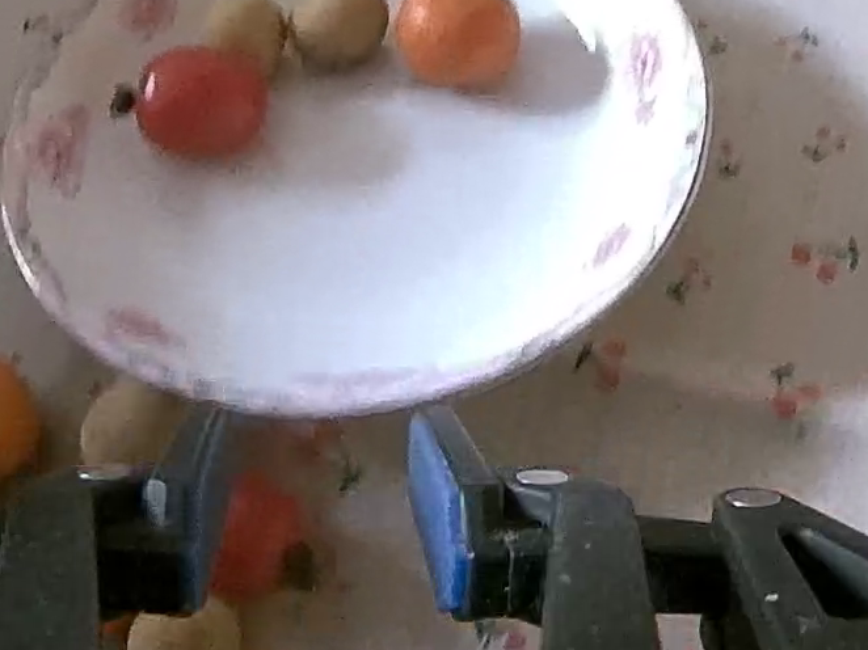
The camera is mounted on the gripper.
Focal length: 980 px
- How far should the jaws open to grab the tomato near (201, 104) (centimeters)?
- 3.8 centimeters
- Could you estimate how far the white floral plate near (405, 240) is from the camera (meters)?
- 0.251 meters
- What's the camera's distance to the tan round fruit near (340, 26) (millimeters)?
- 276 millimeters
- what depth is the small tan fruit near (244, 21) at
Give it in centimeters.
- 27.8 centimeters
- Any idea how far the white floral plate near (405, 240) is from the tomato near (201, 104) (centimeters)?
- 6.6 centimeters
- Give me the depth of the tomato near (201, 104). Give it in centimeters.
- 26.1 centimeters
